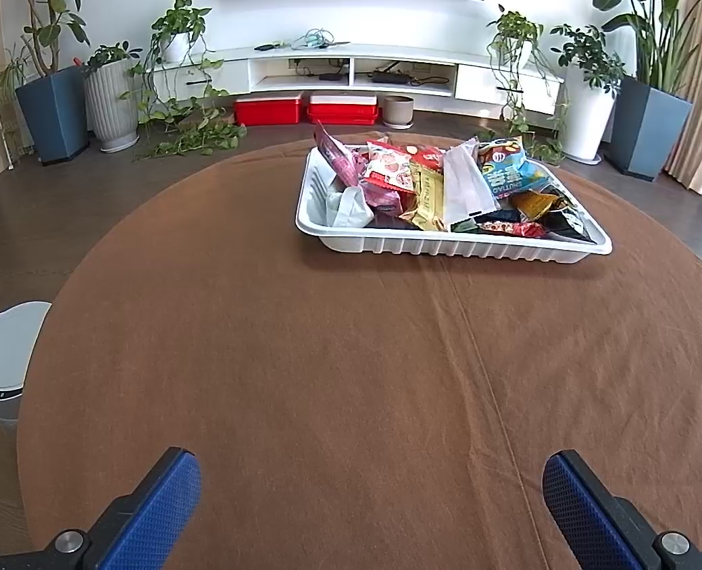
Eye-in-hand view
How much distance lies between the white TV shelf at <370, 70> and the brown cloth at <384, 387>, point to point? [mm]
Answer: 2173 millimeters.
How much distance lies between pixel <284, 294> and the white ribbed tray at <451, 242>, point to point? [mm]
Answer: 136 millimeters.
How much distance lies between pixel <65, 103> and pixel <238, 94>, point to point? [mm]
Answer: 1038 millimeters.
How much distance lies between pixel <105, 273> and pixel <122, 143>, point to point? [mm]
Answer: 2182 millimeters.
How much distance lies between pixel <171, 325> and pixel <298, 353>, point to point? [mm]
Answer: 98 millimeters.
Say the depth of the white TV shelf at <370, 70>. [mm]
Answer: 2039 millimeters.
